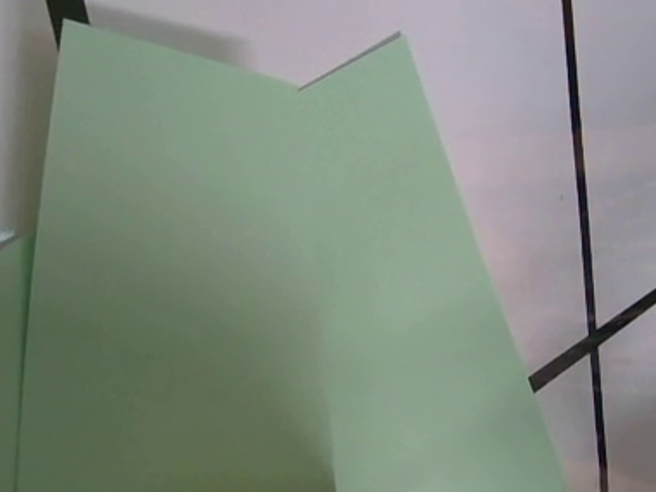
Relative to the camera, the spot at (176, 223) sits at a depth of 0.08 meters.
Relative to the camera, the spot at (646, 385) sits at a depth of 0.17 meters.
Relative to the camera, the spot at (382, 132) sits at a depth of 0.10 meters.
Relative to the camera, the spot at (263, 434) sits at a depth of 0.09 meters.
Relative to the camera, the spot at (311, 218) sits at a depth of 0.09 meters.
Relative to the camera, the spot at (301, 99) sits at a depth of 0.09 meters.
